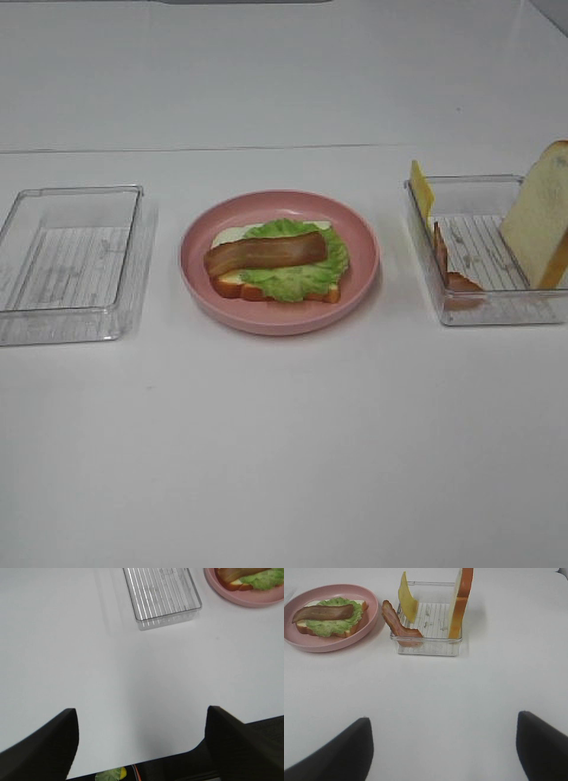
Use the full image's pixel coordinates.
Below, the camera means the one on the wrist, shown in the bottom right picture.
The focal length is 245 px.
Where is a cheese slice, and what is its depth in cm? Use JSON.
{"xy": [406, 595], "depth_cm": 52.8}
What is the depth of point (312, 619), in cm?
50.1
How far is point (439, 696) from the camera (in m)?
0.41
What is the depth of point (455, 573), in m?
0.67
